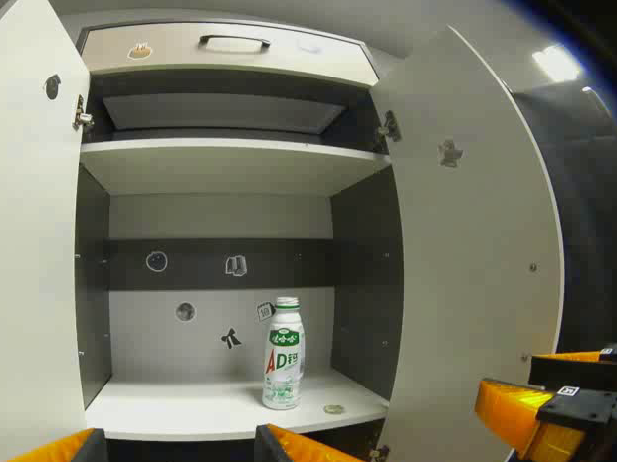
> How far back from the lens is the spot at (439,162)? I need it in m. Tell me briefly.
0.419 metres from the camera.
> How far back from the lens is the bottle near (283,354)? I need it in m. Tell me briefly.
0.463 metres from the camera.
> How far back from the lens is the spot at (29,70)? I need it in m. Tell me briefly.
0.180 metres from the camera.
> How far back from the lens is the spot at (200,446)? I need it in m. Tell me briefly.
0.527 metres from the camera.
> How far back from the lens is the spot at (369,76)? I need it in m. Tell me briefly.
0.540 metres from the camera.
> How far back from the lens is the spot at (303,255)? I need it in m. Tell me briefly.
0.740 metres from the camera.
> distance camera the spot at (198,265)
I need it in m. Tell me briefly.
Estimated at 0.643 metres.
